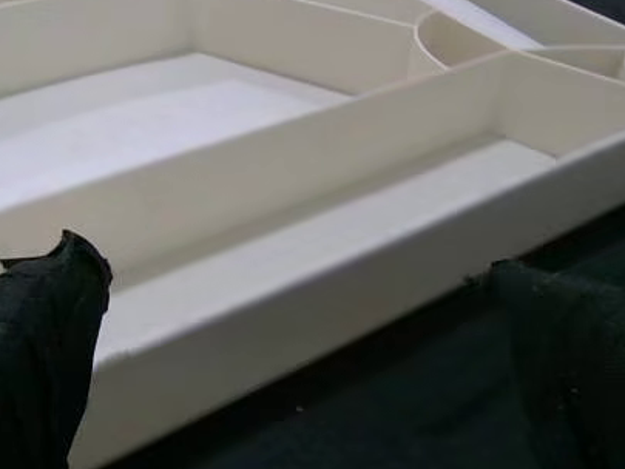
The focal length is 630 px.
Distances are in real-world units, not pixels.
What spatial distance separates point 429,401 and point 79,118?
0.158 meters

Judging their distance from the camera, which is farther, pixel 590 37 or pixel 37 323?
pixel 590 37

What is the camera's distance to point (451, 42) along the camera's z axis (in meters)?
0.246

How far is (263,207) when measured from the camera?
18.5 cm

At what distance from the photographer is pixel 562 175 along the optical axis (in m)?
0.174

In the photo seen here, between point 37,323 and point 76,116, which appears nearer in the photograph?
point 37,323

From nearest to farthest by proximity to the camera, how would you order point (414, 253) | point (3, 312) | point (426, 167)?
1. point (3, 312)
2. point (414, 253)
3. point (426, 167)

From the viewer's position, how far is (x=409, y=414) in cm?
15.2

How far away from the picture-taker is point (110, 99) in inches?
9.33

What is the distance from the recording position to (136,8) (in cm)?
24.8

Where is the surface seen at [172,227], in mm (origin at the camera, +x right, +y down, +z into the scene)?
(-38, -2, 169)

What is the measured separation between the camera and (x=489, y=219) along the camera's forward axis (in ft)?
0.535

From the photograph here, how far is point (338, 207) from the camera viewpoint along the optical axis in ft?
0.634

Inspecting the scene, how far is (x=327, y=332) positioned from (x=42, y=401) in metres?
0.086

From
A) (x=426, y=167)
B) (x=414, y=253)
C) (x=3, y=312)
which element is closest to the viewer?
(x=3, y=312)

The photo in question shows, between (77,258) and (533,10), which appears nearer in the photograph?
(77,258)

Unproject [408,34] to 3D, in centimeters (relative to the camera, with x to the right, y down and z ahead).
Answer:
(3.6, -7.5, 23.6)

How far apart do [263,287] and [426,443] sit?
0.053 m

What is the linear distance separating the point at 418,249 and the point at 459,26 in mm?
127

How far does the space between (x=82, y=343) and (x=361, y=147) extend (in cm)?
12.6

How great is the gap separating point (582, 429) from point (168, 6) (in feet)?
0.747

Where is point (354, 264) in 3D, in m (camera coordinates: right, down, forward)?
(0.009, 0.007, 0.141)

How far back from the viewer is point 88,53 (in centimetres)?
24.6
